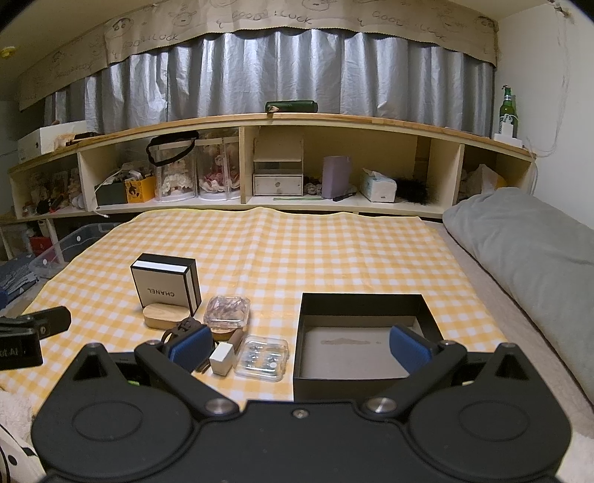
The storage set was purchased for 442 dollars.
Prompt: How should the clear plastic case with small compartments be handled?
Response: Grip it gently and keep it level.

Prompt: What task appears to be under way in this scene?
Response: Apparently packing small items into a container.

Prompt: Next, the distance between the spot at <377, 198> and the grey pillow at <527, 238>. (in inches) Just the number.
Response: 20.7

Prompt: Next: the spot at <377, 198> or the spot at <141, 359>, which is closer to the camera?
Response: spot at <141, 359>

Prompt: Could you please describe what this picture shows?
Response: A robotic device with two dark arms faces a surface covered by a yellow and white checkered cloth holding several small items, with shelves and a silvery curtain behind it.

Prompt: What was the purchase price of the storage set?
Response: 442 dollars.

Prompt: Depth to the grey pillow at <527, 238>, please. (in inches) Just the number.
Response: 20.3

